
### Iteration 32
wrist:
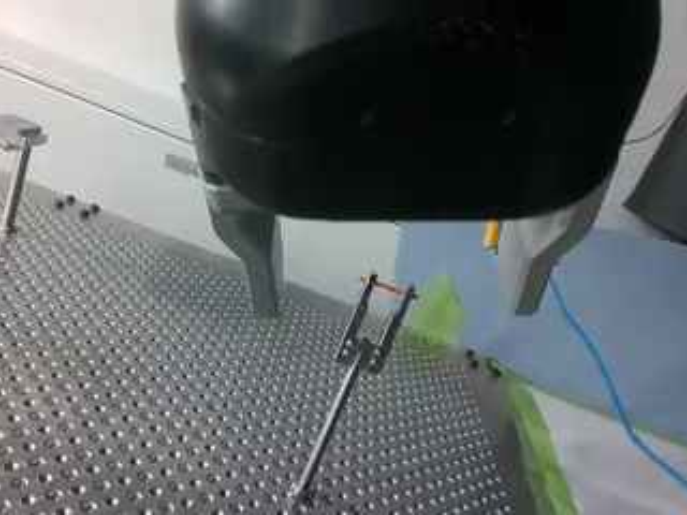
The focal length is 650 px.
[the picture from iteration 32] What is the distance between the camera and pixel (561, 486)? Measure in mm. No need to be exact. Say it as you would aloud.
five hundred ninety-six millimetres
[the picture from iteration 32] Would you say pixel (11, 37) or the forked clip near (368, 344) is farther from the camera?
pixel (11, 37)

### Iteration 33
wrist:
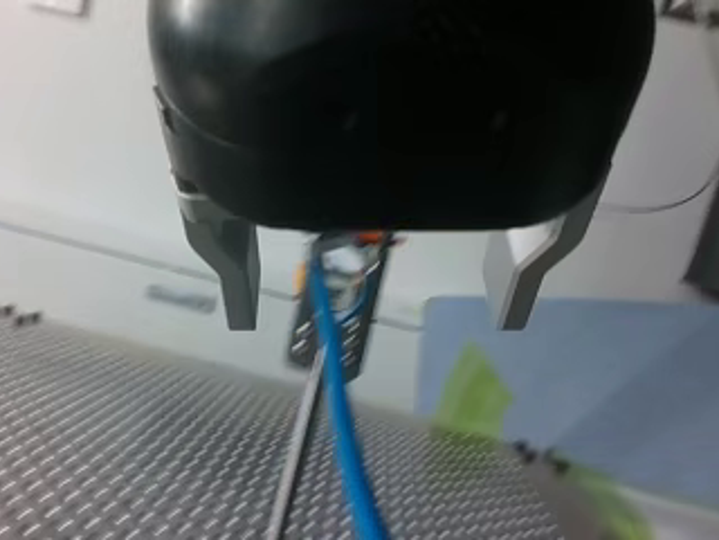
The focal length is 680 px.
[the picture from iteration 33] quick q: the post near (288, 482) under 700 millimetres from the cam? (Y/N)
Y
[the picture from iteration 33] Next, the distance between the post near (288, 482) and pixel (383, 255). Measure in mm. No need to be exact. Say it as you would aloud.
one hundred millimetres
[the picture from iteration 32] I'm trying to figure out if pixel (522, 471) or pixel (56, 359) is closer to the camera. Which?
pixel (56, 359)
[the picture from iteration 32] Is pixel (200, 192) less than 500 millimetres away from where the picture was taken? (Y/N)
N
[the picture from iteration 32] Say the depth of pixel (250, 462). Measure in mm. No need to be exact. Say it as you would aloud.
four hundred fifty-four millimetres
